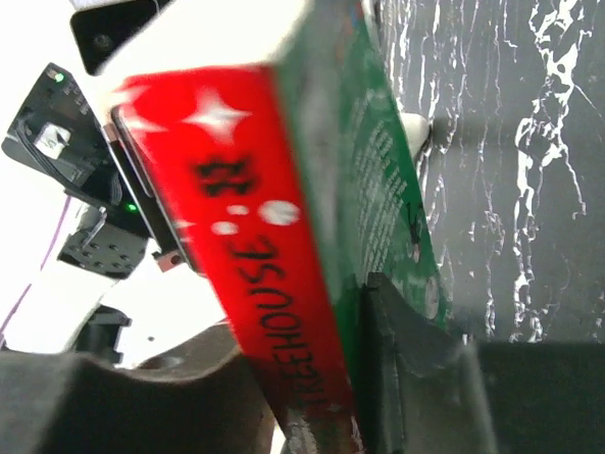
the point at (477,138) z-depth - 34.7cm.
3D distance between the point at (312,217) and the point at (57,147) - 28.8cm.
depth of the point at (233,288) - 7.5cm.
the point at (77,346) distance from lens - 53.8cm.
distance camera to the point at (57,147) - 30.2cm.
